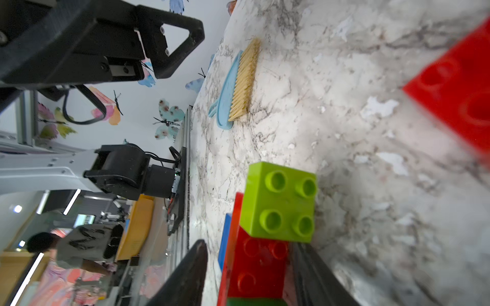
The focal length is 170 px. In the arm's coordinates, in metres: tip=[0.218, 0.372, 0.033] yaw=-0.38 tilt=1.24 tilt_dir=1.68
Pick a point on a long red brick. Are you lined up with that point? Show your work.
Long red brick: pixel (255, 265)
Where the gripper would land if it went straight down: (247, 249)
Error right in the picture ≈ 0.007 m
Error up in the picture ≈ -0.007 m
Picture right, in the arm's axes = (cos(yaw), sin(yaw)) = (cos(-0.38), sin(-0.38)) = (0.929, -0.371)
Picture up, in the arm's axes = (-sin(yaw), cos(yaw)) = (0.371, 0.929)
Move = error right × picture right + error up × picture up = 0.007 × (0.929, -0.371) + (-0.007) × (0.371, 0.929) = (0.004, -0.009) m
Target = tip + move = (0.218, 0.372) + (0.004, -0.009) = (0.222, 0.363) m
Distance to move = √(0.004² + (-0.009)²) = 0.010 m
Lined up (within 0.02 m)? 0.010 < 0.02, so yes
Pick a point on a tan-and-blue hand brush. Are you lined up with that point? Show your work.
Tan-and-blue hand brush: pixel (238, 84)
Where the gripper would land if it went straight down: (247, 249)
Error right in the picture ≈ -0.054 m
Error up in the picture ≈ 0.192 m
Picture right, in the arm's axes = (cos(yaw), sin(yaw)) = (cos(-0.38), sin(-0.38)) = (0.929, -0.371)
Picture up, in the arm's axes = (-sin(yaw), cos(yaw)) = (0.371, 0.929)
Move = error right × picture right + error up × picture up = -0.054 × (0.929, -0.371) + 0.192 × (0.371, 0.929) = (0.021, 0.198) m
Target = tip + move = (0.218, 0.372) + (0.021, 0.198) = (0.239, 0.570) m
Distance to move = √(0.021² + 0.198²) = 0.199 m
Lined up (within 0.02 m)? 0.199 ≥ 0.02, so no
